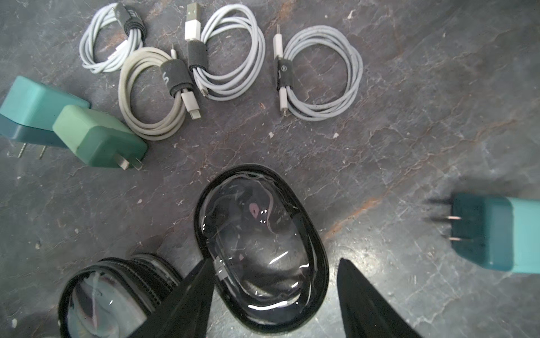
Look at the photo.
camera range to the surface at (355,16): 157 mm
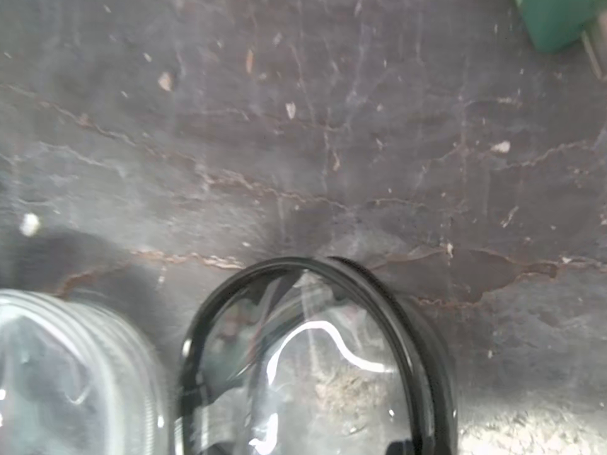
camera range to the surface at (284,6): 149 mm
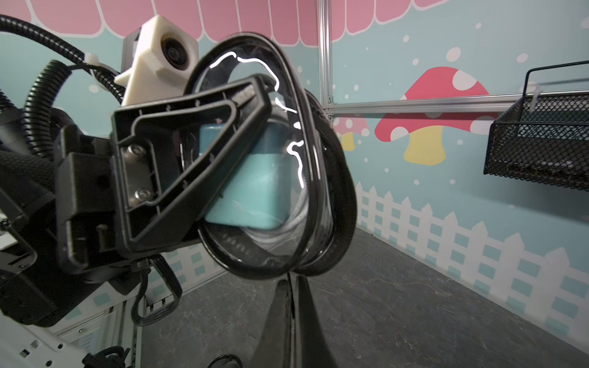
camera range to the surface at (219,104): 84 mm
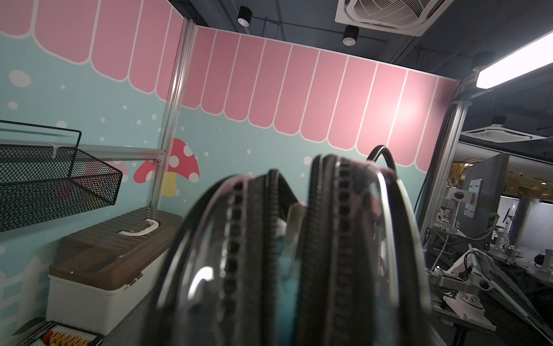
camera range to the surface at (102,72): 540 mm
